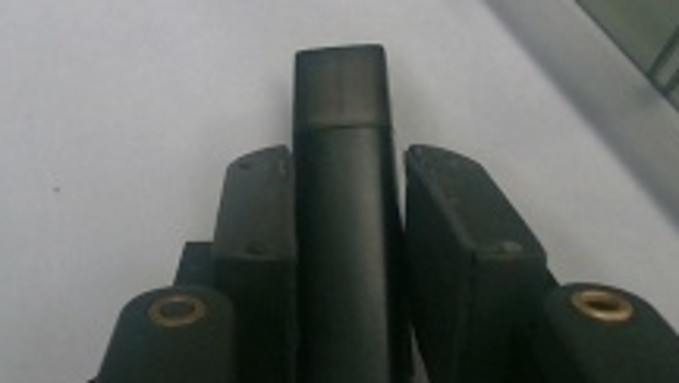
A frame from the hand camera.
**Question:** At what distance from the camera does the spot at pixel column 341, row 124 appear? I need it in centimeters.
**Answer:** 10.4 cm.

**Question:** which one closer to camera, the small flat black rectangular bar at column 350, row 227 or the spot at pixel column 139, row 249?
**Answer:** The small flat black rectangular bar at column 350, row 227.

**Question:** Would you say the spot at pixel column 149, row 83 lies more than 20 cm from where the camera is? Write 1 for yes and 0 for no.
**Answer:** 0

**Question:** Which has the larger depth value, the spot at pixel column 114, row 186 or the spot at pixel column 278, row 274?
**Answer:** The spot at pixel column 114, row 186.

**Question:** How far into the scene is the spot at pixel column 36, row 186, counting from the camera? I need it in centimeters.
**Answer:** 12.7 cm.

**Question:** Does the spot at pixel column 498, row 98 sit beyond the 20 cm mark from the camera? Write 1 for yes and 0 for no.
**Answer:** 0

